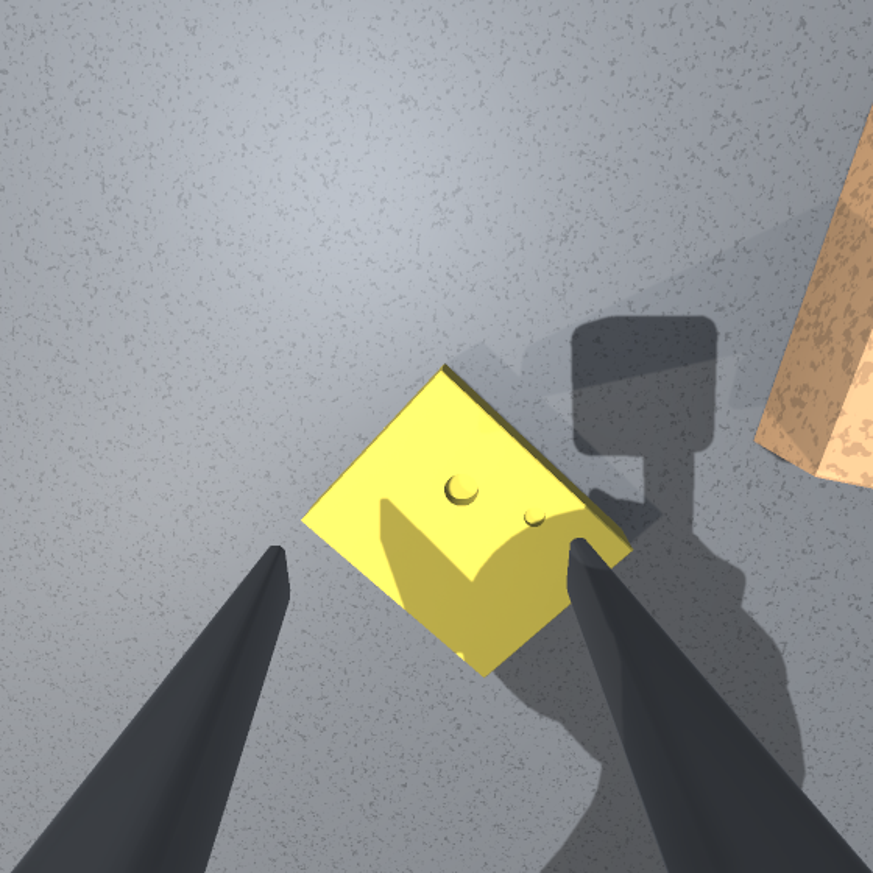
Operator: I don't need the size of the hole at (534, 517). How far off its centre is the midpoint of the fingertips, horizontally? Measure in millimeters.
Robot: 30
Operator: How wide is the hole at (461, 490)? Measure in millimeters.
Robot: 11
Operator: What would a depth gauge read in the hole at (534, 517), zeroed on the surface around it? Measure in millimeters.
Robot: 3
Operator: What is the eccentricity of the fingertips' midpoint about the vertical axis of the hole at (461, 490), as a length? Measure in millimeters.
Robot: 6
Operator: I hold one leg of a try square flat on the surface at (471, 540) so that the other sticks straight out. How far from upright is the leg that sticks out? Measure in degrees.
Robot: 0
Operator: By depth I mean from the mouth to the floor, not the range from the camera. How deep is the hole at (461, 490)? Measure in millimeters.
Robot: 6
